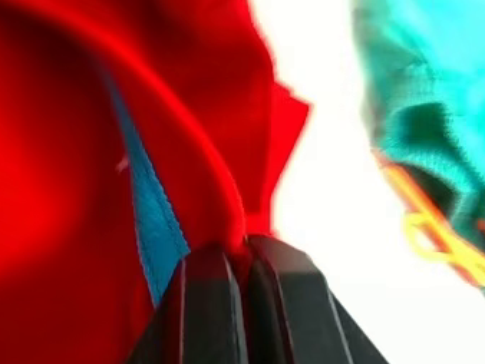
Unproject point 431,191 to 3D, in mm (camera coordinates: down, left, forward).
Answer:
(5, -90, 274)

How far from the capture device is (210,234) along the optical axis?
0.307ft

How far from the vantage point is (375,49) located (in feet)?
0.98

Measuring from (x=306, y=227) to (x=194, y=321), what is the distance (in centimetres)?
13.4

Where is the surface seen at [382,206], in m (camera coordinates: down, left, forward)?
(0.011, -0.059, 0.241)

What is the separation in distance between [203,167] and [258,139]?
0.87 inches

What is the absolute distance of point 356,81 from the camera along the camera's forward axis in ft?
0.92

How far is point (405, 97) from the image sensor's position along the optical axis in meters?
0.27

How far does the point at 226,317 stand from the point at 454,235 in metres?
0.23

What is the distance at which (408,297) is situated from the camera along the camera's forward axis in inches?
8.82

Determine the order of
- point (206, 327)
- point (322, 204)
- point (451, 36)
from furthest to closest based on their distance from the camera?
point (451, 36)
point (322, 204)
point (206, 327)

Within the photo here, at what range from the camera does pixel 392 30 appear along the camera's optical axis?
29.2cm

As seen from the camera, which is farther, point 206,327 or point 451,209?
point 451,209

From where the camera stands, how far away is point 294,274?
0.246 feet

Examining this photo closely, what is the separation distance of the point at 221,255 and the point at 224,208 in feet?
0.05

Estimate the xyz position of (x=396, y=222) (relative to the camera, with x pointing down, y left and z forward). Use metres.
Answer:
(0.018, -0.065, 0.243)

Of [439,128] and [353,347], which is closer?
[353,347]

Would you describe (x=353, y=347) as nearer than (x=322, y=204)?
Yes

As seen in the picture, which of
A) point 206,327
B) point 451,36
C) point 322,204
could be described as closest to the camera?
point 206,327

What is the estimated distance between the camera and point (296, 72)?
0.24 metres

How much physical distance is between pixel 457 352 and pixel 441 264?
0.132ft

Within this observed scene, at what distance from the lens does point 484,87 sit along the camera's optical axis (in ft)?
0.97
